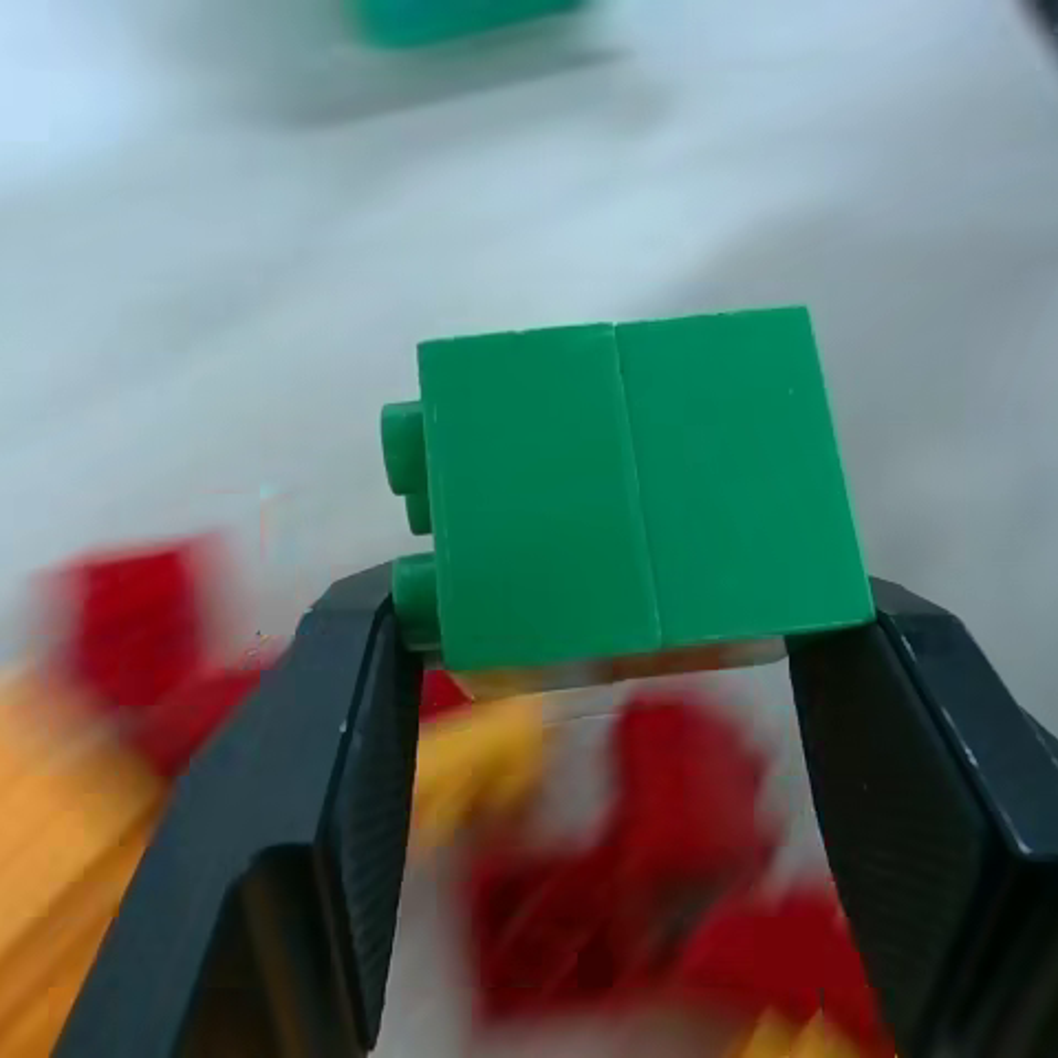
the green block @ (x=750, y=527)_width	2.0 cm
